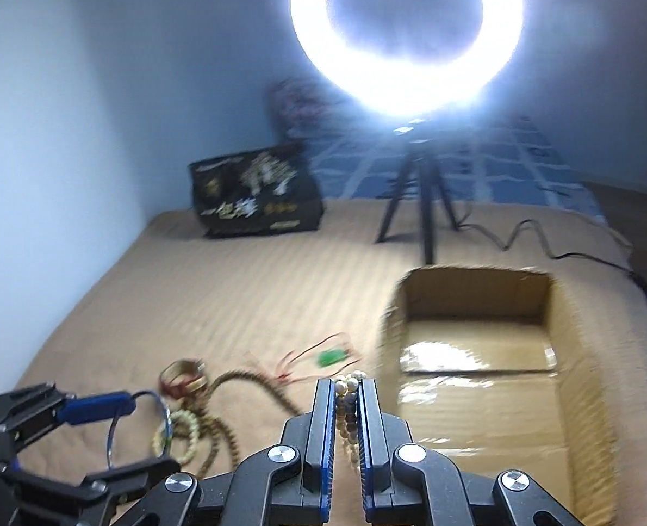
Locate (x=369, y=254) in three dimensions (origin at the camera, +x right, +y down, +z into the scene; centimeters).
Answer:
(6.7, -1.2, 48.5)

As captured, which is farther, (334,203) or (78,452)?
(334,203)

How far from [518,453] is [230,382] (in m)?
0.294

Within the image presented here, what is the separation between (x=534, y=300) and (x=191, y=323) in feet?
1.418

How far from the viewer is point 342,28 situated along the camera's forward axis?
1.082ft

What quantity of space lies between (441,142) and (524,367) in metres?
0.826

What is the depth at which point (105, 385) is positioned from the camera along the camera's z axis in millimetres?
368

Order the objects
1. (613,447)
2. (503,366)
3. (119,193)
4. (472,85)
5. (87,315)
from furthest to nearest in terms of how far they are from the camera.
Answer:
1. (119,193)
2. (87,315)
3. (472,85)
4. (503,366)
5. (613,447)

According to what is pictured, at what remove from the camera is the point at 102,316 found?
1.652 ft

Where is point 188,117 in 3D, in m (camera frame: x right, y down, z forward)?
(-0.387, -0.423, 0.840)

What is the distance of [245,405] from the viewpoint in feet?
1.017

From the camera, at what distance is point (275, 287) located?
464 mm

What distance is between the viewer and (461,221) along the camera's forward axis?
514 mm

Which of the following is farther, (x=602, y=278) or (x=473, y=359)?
(x=602, y=278)

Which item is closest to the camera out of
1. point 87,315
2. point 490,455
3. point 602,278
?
point 490,455

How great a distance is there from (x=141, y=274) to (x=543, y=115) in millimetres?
1674

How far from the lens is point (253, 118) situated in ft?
3.670

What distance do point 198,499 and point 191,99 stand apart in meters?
1.004

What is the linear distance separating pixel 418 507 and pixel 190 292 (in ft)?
1.637

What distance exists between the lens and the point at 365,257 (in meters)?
0.482

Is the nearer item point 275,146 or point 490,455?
point 490,455

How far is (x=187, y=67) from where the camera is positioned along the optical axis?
79.4 cm

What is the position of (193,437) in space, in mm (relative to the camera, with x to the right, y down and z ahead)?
(-132, 167, 280)
